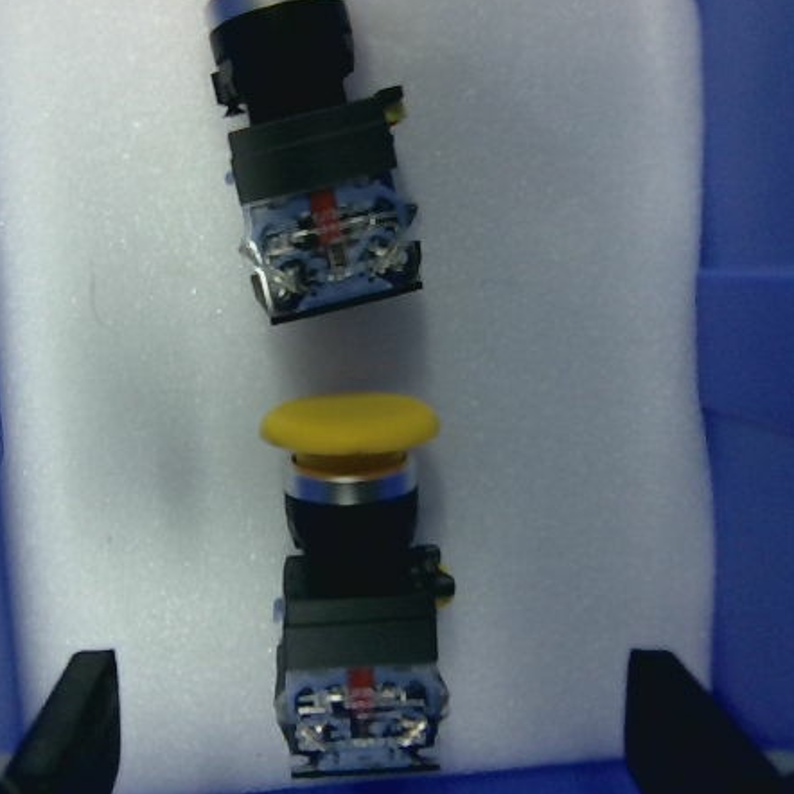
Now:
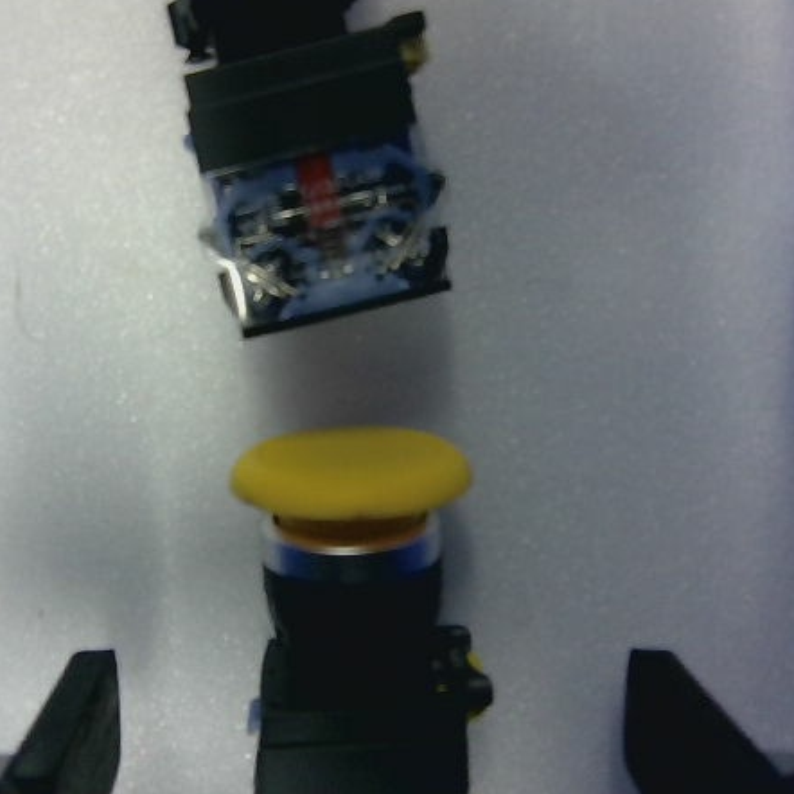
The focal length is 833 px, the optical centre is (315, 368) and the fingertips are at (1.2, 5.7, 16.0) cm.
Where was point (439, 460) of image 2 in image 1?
[414, 414]
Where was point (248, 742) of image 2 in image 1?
[272, 636]
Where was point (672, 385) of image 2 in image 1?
[595, 360]
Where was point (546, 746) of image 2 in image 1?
[501, 641]
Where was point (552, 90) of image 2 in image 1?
[501, 134]
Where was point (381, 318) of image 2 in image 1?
[373, 310]
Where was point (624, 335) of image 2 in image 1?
[557, 321]
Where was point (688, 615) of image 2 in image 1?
[609, 539]
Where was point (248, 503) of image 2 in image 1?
[273, 446]
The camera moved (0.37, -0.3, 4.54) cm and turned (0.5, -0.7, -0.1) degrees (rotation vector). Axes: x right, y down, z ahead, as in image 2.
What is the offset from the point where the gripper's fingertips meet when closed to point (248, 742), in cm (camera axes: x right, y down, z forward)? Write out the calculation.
In image 1: (272, 636)
Lens distortion: small
Without the rotation = (272, 636) rotated by (-0.5, 0.7, 0.1) degrees = (282, 644)
Disparity in y = 644 - 742 = -98 px
Pixels from centre = 644 - 368 = 276 px
Depth = (focal length * move down - pixels from centre * move ahead) / disparity = (833 * (-0.3) - 276 * 4.54) / (-98) = (-249.9 - 1253.04) / (-98) = -1502.94 / (-98) = 15.3 cm
Right of the camera = (x - centre x) * depth / focal length = (248 - 315) * 15.3 / 833 = -1.2 cm
Down from the camera = (y - centre y) * depth / focal length = (742 - 368) * 15.3 / 833 = 6.9 cm
Offset = (right, down, depth) - fingertips = (-1.2, 6.9, 15.3) - (1.2, 5.7, 16.0) = (-2.4, 1.2, -0.7) cm
Between the fingers? maybe
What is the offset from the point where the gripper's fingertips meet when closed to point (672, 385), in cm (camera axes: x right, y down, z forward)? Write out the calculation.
In image 1: (595, 360)
Lens distortion: small
Without the rotation = (595, 360) rotated by (-0.5, 0.7, 0.1) degrees = (606, 368)
Disparity in x = 606 - 672 = -66 px
Pixels from centre = 606 - 315 = 291 px
Depth = (focal length * move right - pixels from centre * move ahead) / disparity = (833 * 0.37 - 291 * 4.54) / (-66) = (308.21 - 1321.14) / (-66) = -1012.93 / (-66) = 15.3 cm
Right of the camera = (x - centre x) * depth / focal length = (672 - 315) * 15.3 / 833 = 6.6 cm
Down from the camera = (y - centre y) * depth / focal length = (385 - 368) * 15.3 / 833 = 0.3 cm
Offset = (right, down, depth) - fingertips = (6.6, 0.3, 15.3) - (1.2, 5.7, 16.0) = (5.4, -5.4, -0.7) cm
Between the fingers? no
